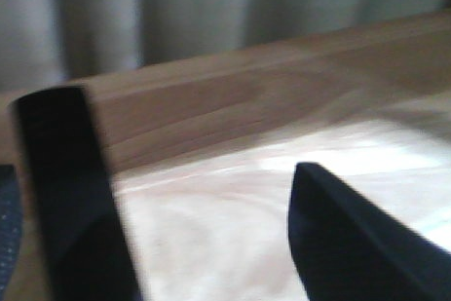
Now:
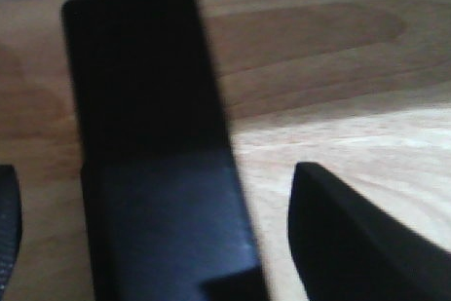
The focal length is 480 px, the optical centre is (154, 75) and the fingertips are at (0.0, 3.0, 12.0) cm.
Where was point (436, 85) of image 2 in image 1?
[279, 128]
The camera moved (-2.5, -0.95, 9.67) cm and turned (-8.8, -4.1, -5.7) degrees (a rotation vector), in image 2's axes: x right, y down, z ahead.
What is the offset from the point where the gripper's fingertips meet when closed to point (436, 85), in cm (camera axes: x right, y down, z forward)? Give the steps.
Same point in image 1: (279, 128)
Lens distortion: small
Without the rotation = (279, 128) rotated by (8.8, 4.1, 5.7) degrees = (313, 69)
Parallax in x = 313 − 436 = -123 px
Pixels from centre = 313 − 154 = 159 px
Depth = (focal length × move right − pixels from centre × move ahead) / parallax = (480 × (-2.5) − 159 × 9.67) / (-123) = (-1200 − 1537.53) / (-123) = -2737.53 / (-123) = 22.3 cm
Right of the camera = (x − centre x) × depth / focal length = (436 − 154) × 22.3 / 480 = 13.1 cm
Down from the camera = (y − centre y) × depth / focal length = (85 − 75) × 22.3 / 480 = 0.5 cm
From the fingertips = (right, down, depth) − fingertips = (13.1, 0.5, 22.3) − (0.0, 3.0, 12.0) = (13.1, -2.5, 10.3) cm
Between the fingers? no
